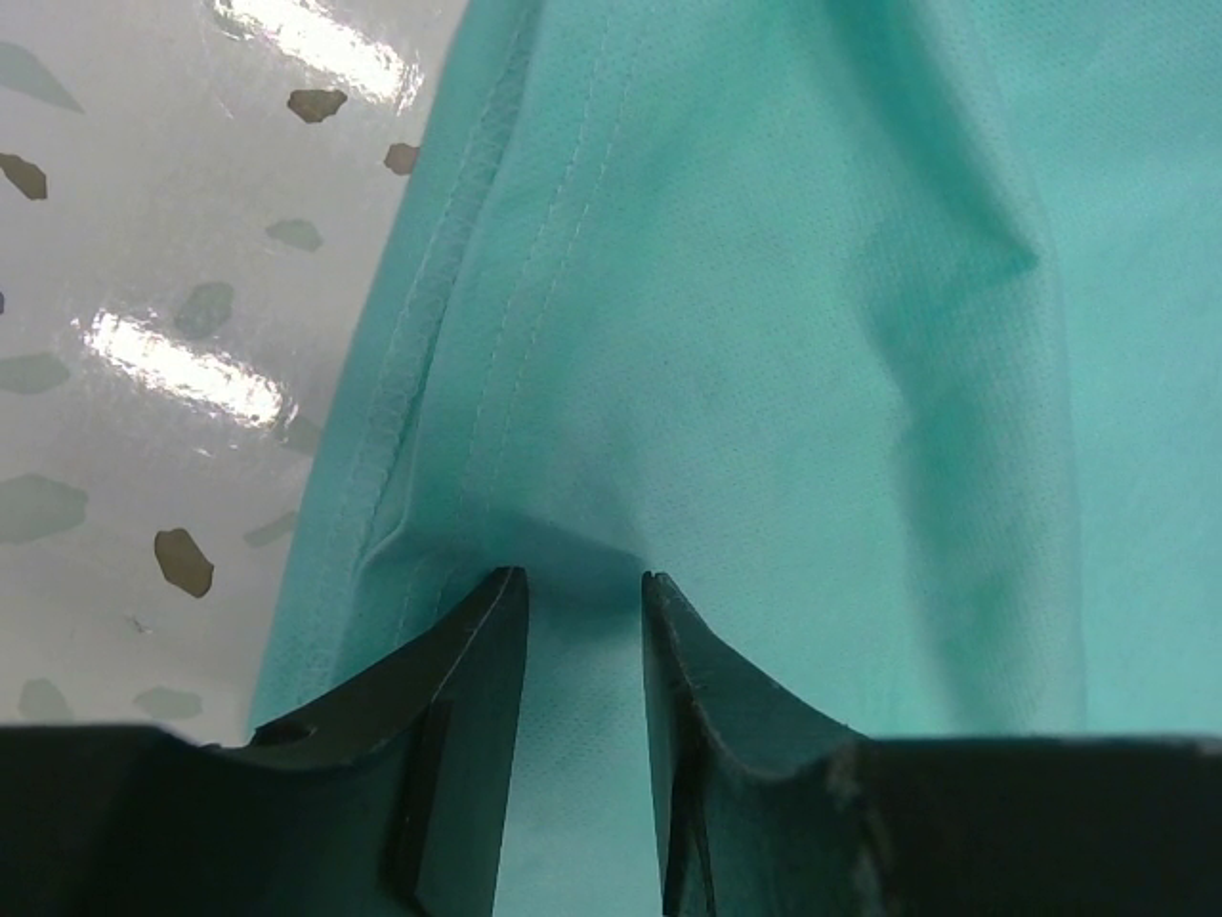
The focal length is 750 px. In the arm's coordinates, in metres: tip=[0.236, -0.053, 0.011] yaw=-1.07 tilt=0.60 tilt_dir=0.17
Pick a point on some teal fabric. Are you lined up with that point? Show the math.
Teal fabric: pixel (804, 306)
Spot straight below the gripper: (581, 584)
Error right in the image: about 0.046 m
Error up in the image: about 0.055 m
Image right, in the arm's axes = (cos(yaw), sin(yaw)) = (cos(-1.07), sin(-1.07)) = (0.480, -0.877)
Image up, in the arm's axes = (-sin(yaw), cos(yaw)) = (0.877, 0.480)
Move = error right * image right + error up * image up = 0.046 * (0.480, -0.877) + 0.055 * (0.877, 0.480) = (0.070, -0.014) m
Goal = tip + move = (0.236, -0.053) + (0.070, -0.014) = (0.306, -0.067) m
Distance to move = sqrt(0.070^2 + (-0.014)^2) = 0.071 m
Lined up (within 0.02 m)? 0.071 >= 0.02, so no
